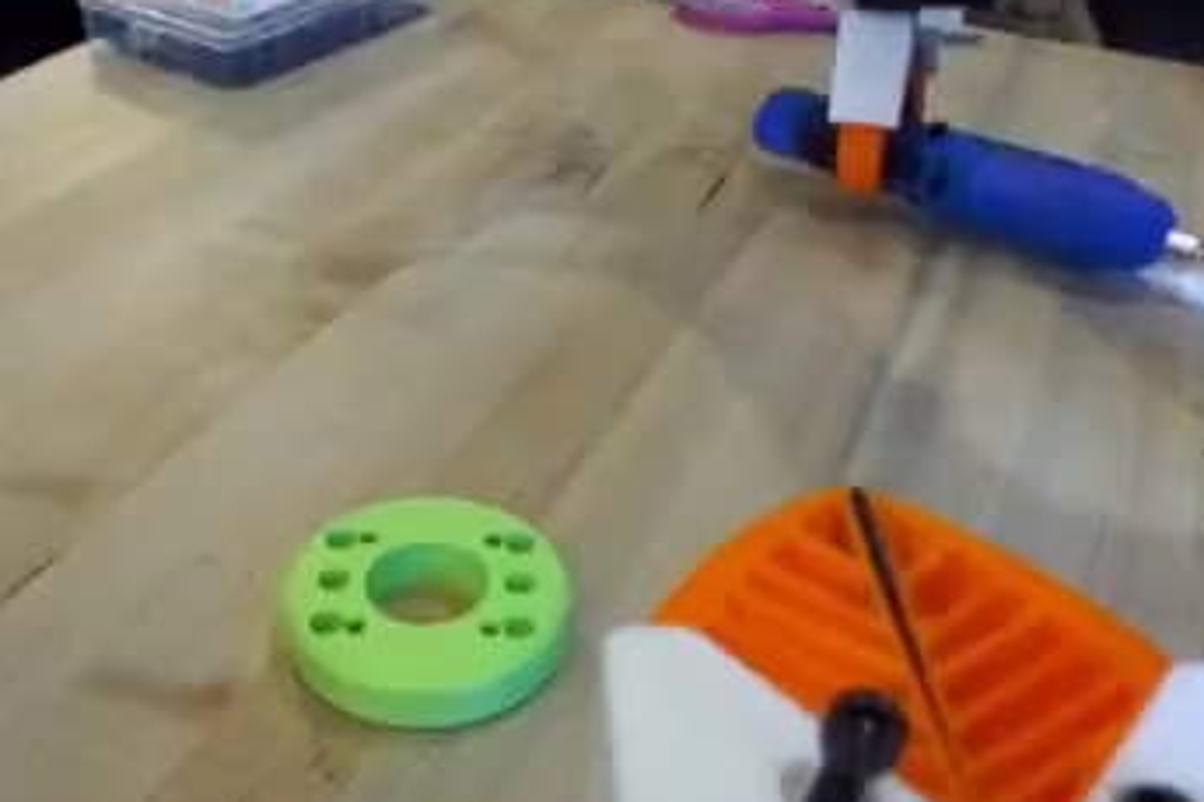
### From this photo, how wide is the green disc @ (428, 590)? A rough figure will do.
Approximately 8 centimetres.

